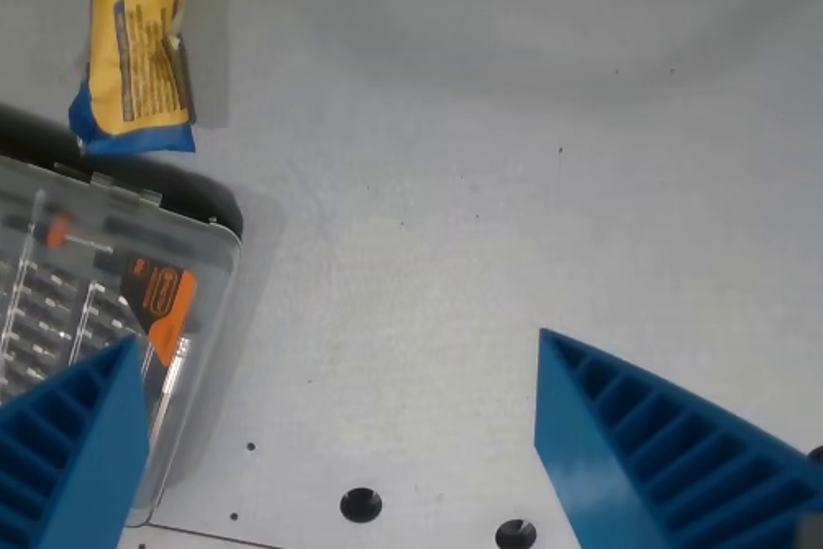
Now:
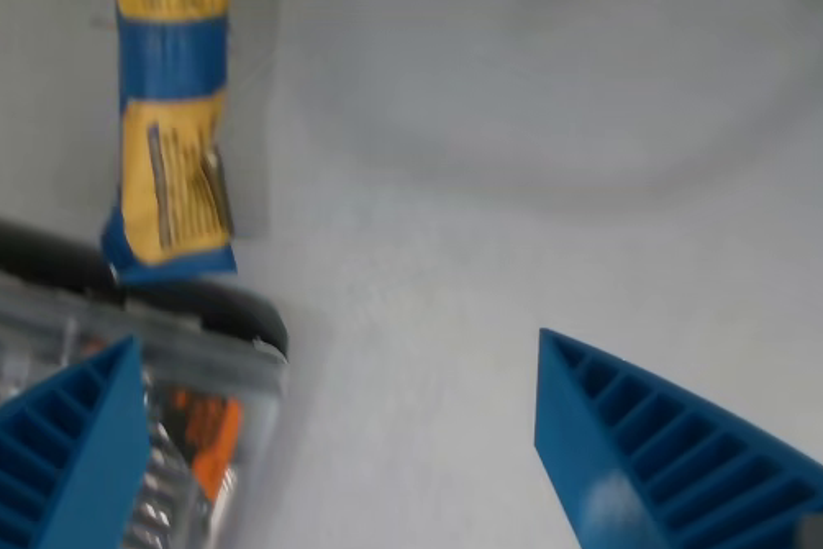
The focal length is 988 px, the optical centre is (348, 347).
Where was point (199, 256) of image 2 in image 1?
[159, 133]
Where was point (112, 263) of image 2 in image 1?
[79, 135]
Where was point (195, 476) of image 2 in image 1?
[150, 339]
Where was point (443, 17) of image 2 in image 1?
out of view
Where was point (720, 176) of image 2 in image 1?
[641, 84]
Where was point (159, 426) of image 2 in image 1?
[120, 297]
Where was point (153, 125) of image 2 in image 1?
[119, 2]
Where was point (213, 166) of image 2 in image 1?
[176, 49]
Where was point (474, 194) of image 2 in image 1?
[416, 91]
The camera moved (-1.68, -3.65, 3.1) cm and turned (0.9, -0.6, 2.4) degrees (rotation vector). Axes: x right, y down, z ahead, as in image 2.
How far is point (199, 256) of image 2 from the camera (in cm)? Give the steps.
In image 1: (159, 133)
Lens distortion: small
Without the rotation = (159, 133) rotated by (-0.9, 0.6, -2.4) degrees = (162, 157)
Parallax in y = 157 − 256 = -99 px
Pixels from centre = 157 − 347 = -190 px
Depth = (focal length × move down − pixels from centre × move ahead) / parallax = (988 × (-3.65) − (-190) × 3.1) / (-99) = (-3606.2 − (-589)) / (-99) = -3017.2 / (-99) = 30.5 cm
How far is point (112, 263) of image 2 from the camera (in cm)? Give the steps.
In image 1: (79, 135)
Lens distortion: small
Without the rotation = (79, 135) rotated by (-0.9, 0.6, -2.4) degrees = (83, 163)
Parallax in y = 163 − 263 = -100 px
Pixels from centre = 163 − 347 = -184 px
Depth = (focal length × move down − pixels from centre × move ahead) / parallax = (988 × (-3.65) − (-184) × 3.1) / (-100) = (-3606.2 − (-570.4)) / (-100) = -3035.8 / (-100) = 30.4 cm
